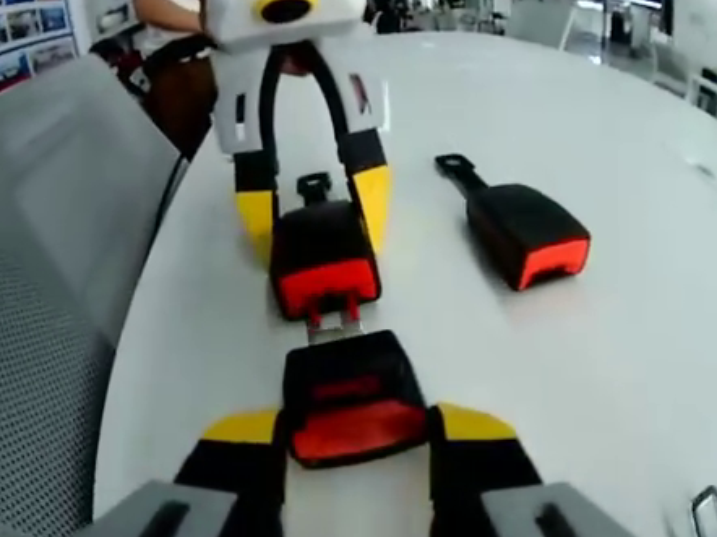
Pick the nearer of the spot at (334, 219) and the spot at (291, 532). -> The spot at (291, 532), it seems.
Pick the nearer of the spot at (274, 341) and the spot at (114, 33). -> The spot at (274, 341), it seems.
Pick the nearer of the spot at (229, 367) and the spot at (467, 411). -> The spot at (467, 411), it seems.
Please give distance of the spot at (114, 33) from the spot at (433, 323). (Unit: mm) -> I'd say 2615mm.
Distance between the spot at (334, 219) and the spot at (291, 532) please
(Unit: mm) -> My estimate is 151mm.
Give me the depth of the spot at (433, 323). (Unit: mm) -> About 160mm from the camera.
